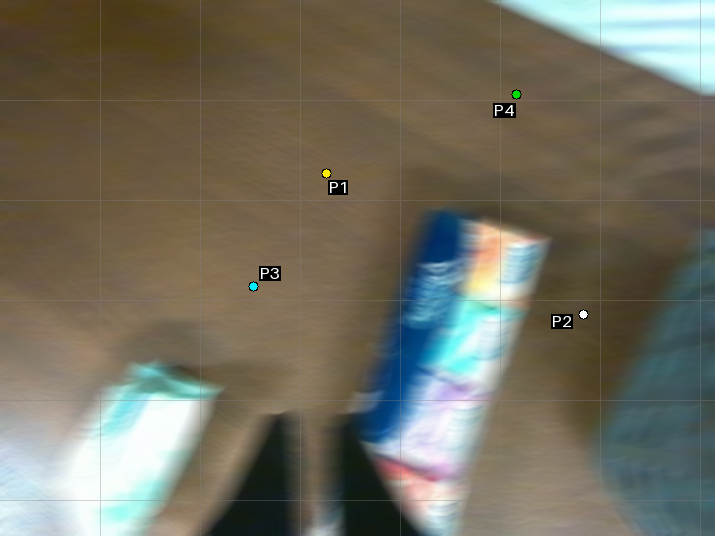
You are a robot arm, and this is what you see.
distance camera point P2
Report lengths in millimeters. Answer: 359 mm
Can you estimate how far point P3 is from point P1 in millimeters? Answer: 108 mm
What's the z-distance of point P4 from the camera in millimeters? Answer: 409 mm
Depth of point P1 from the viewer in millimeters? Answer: 390 mm
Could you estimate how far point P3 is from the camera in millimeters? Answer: 365 mm
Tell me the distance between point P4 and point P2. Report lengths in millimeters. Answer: 188 mm
